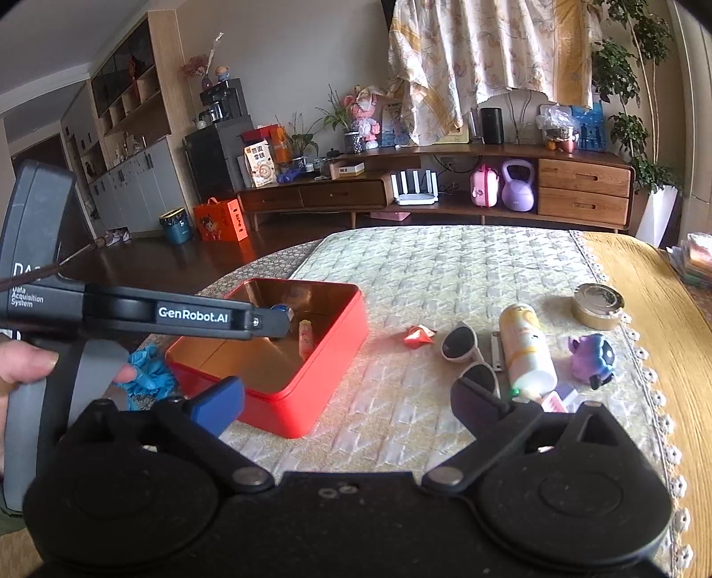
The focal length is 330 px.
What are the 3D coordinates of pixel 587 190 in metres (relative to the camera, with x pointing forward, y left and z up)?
(1.224, -1.145, 0.545)

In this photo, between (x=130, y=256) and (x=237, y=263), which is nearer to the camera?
(x=237, y=263)

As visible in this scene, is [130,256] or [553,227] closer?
[553,227]

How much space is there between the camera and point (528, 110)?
4.673ft

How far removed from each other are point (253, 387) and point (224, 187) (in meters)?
2.343

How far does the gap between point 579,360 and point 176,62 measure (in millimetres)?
3357

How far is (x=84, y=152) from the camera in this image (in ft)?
10.294

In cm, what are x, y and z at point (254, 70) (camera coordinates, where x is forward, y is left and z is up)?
(196.8, 71.2, 175.3)

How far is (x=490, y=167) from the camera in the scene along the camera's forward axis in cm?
151.3

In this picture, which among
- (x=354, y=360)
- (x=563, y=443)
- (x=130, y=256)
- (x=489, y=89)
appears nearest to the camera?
(x=563, y=443)

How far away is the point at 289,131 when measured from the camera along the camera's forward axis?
2.175m

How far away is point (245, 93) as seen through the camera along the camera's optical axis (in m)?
2.118

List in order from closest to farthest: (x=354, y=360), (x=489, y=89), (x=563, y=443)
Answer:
(x=563, y=443)
(x=354, y=360)
(x=489, y=89)

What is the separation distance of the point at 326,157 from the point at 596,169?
1.660m

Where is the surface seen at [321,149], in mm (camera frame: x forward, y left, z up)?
(2129, 198, 1071)

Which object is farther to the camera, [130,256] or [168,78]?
[130,256]

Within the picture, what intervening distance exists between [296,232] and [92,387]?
2.136 metres

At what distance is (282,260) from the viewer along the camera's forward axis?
0.665 metres

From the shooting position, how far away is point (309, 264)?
60.2 cm

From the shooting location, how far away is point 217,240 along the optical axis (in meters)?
2.437

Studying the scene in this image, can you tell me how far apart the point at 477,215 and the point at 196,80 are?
2503mm

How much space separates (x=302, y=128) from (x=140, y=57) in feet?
6.572

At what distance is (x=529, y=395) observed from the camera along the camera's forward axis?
0.252m
